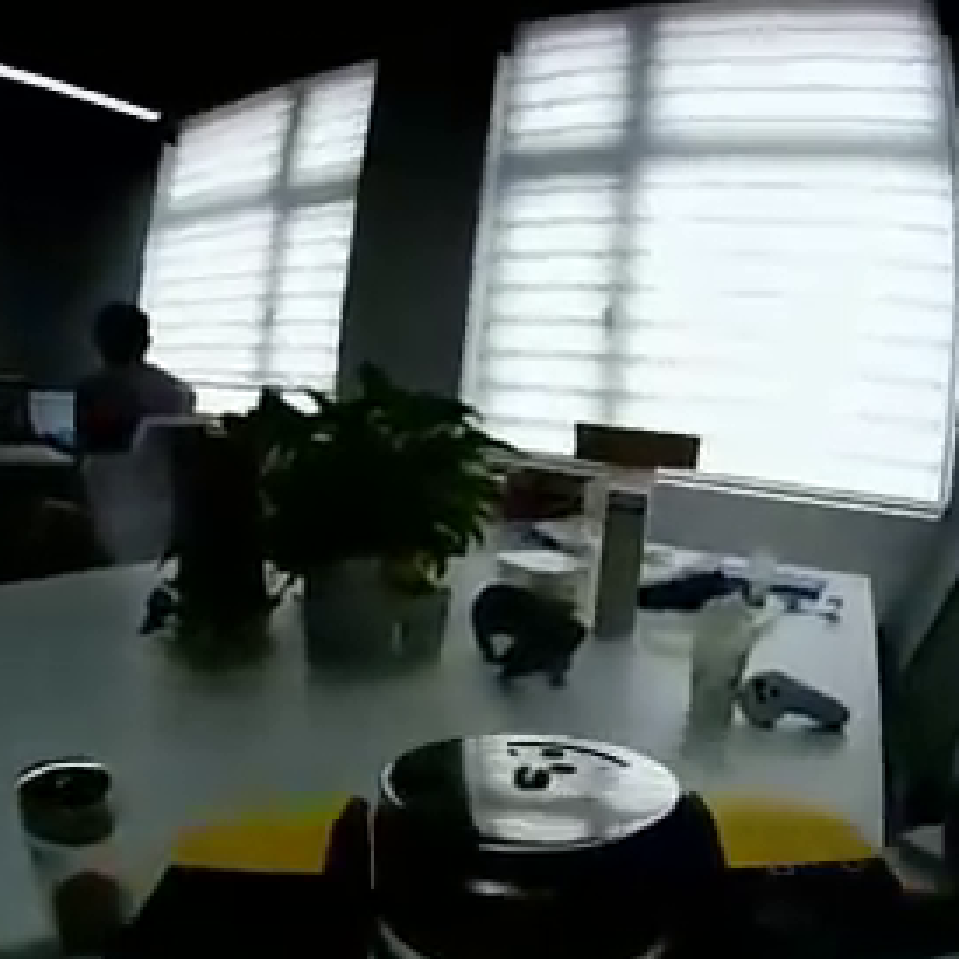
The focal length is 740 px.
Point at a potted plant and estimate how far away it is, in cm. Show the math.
Pixel: (379, 484)
Edges: (267, 546), (494, 489)
Size in the image = sqrt((494 - 267)^2 + (546 - 489)^2) = 234 px
True size: about 30.7 cm
Depth = focal length * true size / size in the image = 740 * 30.7 / 234 = 97.1 cm
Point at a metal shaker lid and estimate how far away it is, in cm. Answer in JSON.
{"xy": [526, 852], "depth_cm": 8.1}
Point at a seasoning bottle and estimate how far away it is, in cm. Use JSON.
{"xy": [68, 813], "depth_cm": 27.4}
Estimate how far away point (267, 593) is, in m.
1.05
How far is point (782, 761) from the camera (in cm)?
67.9
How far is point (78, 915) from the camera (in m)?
0.28
